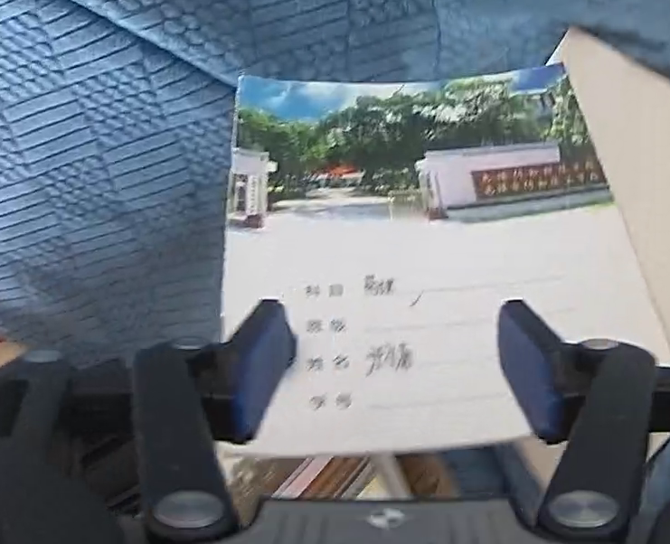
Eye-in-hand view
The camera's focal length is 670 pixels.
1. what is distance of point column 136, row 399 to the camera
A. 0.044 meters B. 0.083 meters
B
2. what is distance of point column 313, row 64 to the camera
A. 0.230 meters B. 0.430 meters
B
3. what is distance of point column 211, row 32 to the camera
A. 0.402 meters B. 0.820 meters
A
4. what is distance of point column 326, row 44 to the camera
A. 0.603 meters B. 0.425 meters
B
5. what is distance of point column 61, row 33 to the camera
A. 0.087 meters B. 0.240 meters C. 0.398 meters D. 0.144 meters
C
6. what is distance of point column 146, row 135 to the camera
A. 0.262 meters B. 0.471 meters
B
